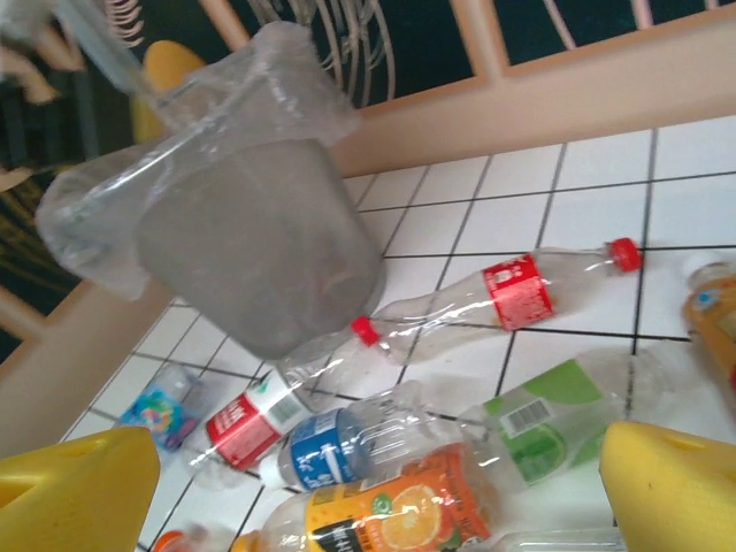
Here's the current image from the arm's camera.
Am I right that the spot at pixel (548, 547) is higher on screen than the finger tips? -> No.
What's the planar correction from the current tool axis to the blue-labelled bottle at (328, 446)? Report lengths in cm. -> 3.4 cm to the left; 20.6 cm down.
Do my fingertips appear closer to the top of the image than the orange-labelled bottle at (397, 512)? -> Yes.
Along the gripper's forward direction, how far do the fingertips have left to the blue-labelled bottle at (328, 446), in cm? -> About 19.5 cm.
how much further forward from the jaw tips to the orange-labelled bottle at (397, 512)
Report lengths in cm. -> About 13.3 cm.
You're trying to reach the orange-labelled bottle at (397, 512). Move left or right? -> Right.
